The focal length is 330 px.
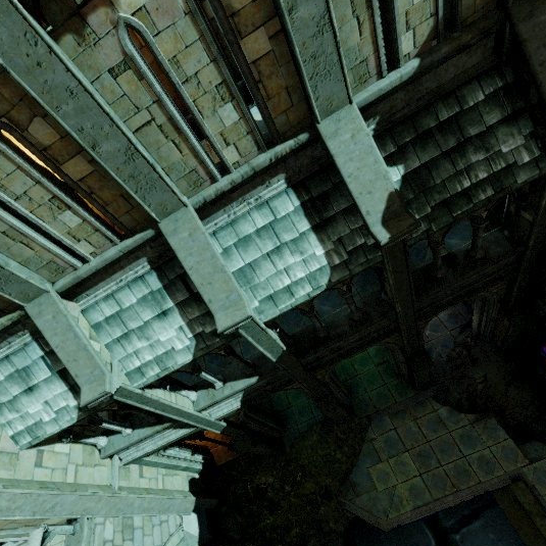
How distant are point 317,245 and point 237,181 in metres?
1.95

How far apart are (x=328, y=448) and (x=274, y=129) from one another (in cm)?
1173

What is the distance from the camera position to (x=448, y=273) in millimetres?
8207

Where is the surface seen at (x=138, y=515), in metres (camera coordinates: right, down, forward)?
(-4.04, 7.27, 9.38)

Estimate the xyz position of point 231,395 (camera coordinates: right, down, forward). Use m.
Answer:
(-1.18, 3.42, 8.96)

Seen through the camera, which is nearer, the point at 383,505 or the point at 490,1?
the point at 490,1

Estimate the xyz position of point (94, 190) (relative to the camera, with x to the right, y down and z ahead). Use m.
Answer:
(-2.94, -1.35, 5.29)

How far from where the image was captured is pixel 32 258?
5777mm

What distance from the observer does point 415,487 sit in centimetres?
1113

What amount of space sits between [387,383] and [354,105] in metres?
11.0

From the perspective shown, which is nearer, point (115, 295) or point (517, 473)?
point (115, 295)

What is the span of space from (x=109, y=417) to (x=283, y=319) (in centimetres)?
658

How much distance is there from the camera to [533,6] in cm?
513

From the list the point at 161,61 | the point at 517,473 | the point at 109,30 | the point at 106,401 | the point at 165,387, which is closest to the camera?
the point at 109,30

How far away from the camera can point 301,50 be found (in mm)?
4638

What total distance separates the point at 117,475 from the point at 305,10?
1181 centimetres

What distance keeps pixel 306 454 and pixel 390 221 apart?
35.1 feet

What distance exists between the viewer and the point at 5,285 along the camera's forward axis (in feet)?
18.7

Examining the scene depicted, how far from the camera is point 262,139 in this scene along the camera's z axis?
561 centimetres

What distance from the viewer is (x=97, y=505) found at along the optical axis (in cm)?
822

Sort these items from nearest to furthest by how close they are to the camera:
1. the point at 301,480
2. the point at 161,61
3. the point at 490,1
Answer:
1. the point at 161,61
2. the point at 490,1
3. the point at 301,480

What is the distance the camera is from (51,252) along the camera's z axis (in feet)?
19.1

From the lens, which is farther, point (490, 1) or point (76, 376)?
point (76, 376)
